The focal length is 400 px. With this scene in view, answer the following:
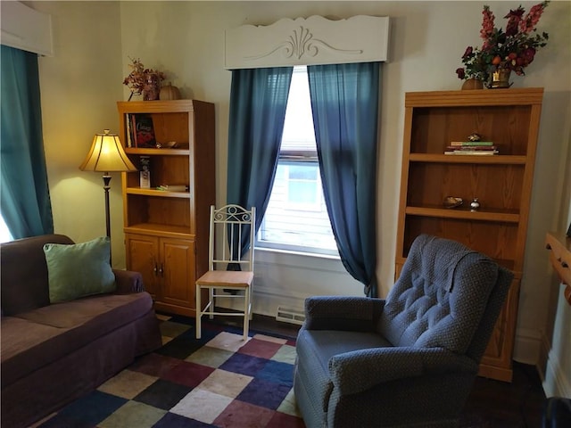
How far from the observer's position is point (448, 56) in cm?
278

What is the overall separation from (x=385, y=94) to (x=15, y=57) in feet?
8.55

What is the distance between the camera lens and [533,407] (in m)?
2.34

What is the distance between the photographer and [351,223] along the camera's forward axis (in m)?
3.08

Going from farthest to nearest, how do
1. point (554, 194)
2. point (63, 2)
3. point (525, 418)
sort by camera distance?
point (63, 2)
point (554, 194)
point (525, 418)

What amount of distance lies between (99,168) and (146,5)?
62.2 inches

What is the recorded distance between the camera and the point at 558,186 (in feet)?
8.67

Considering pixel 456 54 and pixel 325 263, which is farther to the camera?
pixel 325 263

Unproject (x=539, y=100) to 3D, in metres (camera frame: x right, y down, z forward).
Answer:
(1.48, -0.67, 2.36)

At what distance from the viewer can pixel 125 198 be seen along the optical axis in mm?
3578

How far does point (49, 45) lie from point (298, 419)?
3110 millimetres

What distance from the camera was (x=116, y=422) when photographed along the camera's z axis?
2.13 meters

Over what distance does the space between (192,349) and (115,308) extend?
2.12ft

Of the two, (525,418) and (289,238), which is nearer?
(525,418)

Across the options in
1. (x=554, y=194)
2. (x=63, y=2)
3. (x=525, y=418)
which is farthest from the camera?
(x=63, y=2)

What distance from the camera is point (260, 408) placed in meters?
2.26

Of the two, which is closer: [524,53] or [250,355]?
[524,53]

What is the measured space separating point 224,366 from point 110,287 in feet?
3.14

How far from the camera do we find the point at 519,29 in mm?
2451

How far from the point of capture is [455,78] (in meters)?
2.78

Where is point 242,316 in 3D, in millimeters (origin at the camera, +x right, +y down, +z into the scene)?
(-350, 826, 3266)

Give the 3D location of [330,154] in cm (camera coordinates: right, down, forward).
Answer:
(34, -45, 305)

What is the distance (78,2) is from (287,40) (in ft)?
5.76
